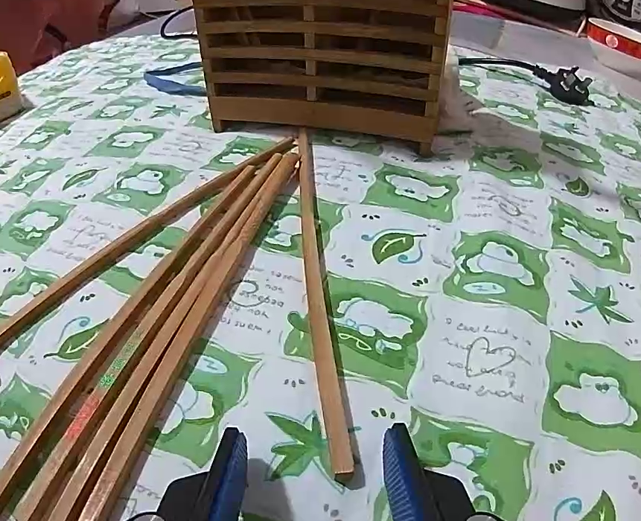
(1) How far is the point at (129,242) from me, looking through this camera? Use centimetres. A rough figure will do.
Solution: ~20 cm.
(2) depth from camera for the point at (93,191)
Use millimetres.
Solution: ~235 mm.
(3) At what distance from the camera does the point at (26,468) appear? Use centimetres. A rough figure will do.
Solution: ~11 cm.
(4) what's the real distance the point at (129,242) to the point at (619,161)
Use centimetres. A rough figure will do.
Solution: ~30 cm.
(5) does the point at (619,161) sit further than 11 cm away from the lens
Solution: Yes.
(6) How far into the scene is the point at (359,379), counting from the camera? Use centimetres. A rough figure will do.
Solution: ~14 cm.
